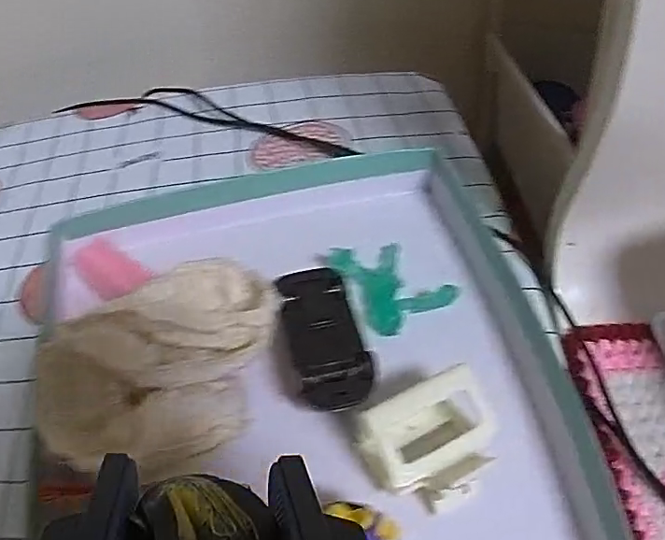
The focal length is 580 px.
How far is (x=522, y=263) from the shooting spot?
1.040 feet

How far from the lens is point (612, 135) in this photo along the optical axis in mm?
238

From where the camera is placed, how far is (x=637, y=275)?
11.89 inches

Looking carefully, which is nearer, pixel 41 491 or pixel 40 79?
pixel 41 491

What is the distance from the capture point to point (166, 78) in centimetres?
50.4

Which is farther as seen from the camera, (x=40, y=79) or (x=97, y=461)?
(x=40, y=79)

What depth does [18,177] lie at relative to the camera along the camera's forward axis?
382 mm

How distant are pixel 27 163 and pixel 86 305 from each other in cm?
17.7

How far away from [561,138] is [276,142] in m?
0.20

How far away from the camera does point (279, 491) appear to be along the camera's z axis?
0.10 metres

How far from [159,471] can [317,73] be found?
0.42 metres

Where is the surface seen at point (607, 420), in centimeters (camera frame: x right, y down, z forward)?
(13.8, 6.8, 25.3)

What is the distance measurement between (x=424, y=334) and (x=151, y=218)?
6.42 inches

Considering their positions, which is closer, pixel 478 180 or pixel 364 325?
pixel 364 325

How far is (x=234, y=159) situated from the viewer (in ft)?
1.26

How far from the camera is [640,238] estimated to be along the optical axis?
0.30 m

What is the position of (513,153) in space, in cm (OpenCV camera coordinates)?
(17.1, -10.8, 51.2)

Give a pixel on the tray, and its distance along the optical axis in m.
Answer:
[240, 190], 0.321 m
